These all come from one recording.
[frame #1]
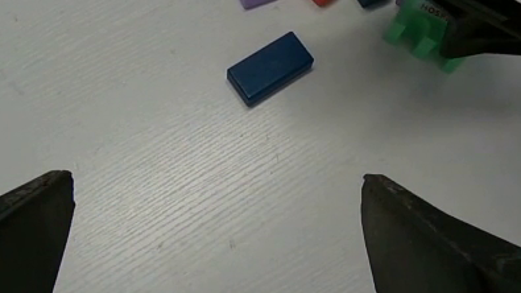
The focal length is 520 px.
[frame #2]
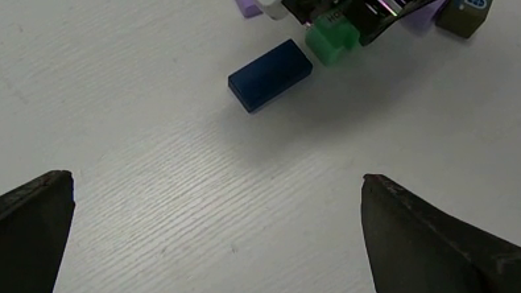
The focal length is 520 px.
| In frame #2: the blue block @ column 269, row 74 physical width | 3.1 centimetres. |
